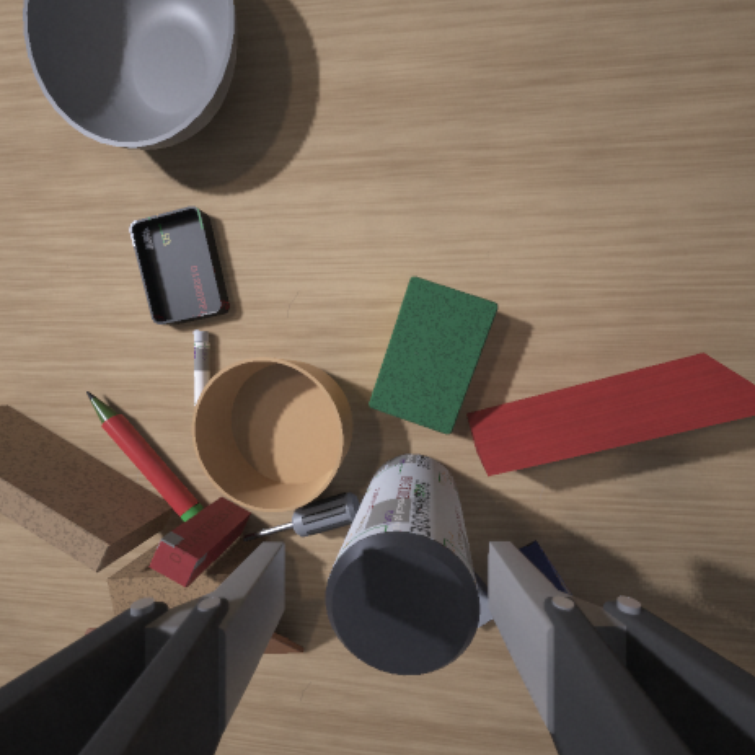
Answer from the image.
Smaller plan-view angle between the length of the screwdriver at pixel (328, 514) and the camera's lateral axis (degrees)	20
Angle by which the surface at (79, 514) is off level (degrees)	89
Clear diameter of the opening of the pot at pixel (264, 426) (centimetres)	10
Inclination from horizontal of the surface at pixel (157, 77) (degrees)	0
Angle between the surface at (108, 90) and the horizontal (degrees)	38
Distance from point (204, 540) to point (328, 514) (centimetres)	8
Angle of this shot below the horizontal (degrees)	81
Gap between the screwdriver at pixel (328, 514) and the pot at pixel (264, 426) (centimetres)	1
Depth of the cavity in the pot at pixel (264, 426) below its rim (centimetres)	4
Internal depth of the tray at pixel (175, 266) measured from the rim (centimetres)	1
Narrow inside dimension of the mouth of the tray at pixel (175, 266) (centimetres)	5
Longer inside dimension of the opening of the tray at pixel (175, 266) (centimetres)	7
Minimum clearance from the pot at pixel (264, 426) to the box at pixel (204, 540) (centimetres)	3
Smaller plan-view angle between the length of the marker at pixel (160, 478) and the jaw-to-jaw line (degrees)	49
